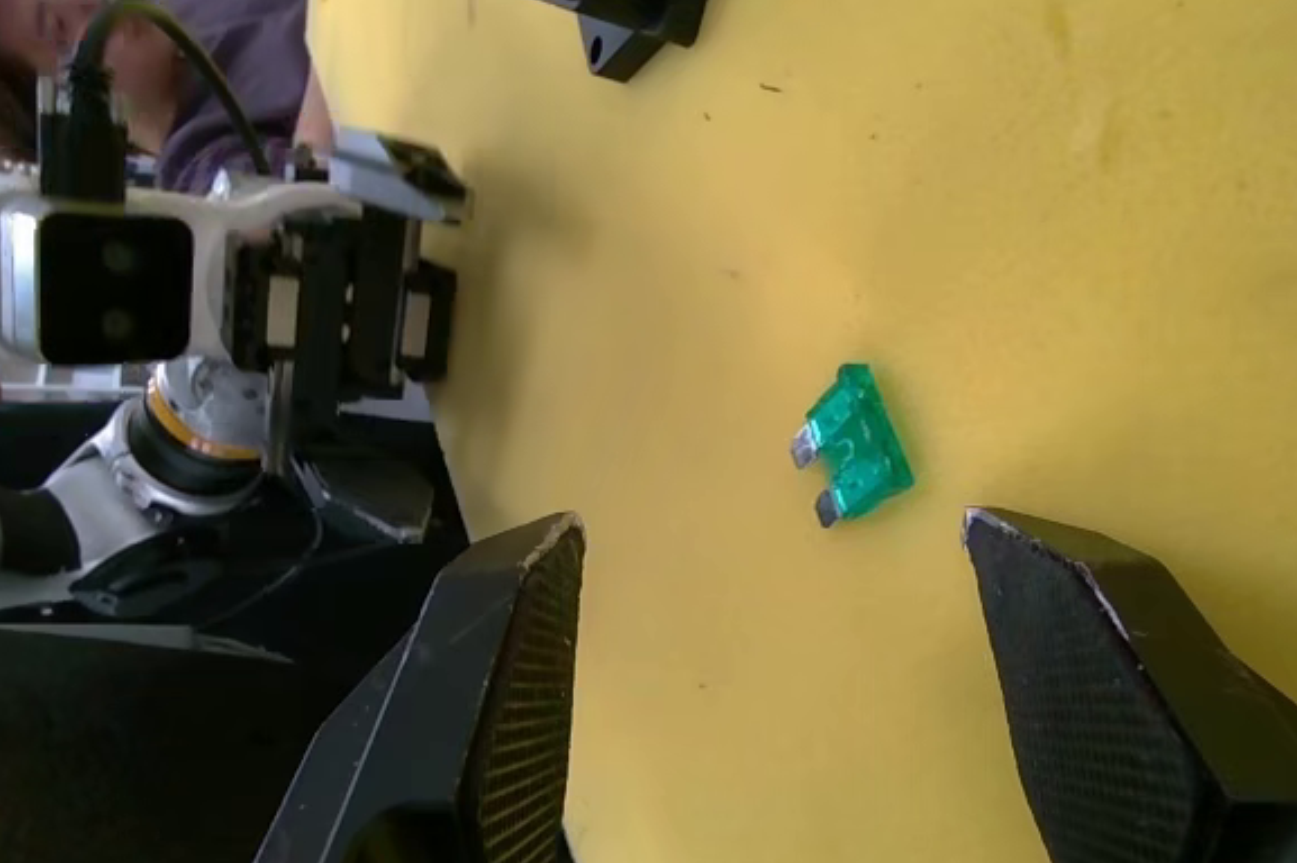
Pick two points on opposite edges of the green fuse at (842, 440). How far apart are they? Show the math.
Real size ≈ 1.7 cm
Edge pixels: (824, 395), (870, 510)
Apparent size = √((870 - 824)² + (510 - 395)²) = 124 px
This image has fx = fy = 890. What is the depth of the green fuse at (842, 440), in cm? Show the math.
Depth = focal length × real size / apparent size = 890 × 1.7 / 124 = 12.2 cm
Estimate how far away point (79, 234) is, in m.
0.21
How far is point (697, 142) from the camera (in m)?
0.16
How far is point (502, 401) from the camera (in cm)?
24.1
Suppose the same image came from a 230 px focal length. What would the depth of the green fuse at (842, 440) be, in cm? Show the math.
Depth = focal length × real size / apparent size = 230 × 1.7 / 124 = 3.2 cm
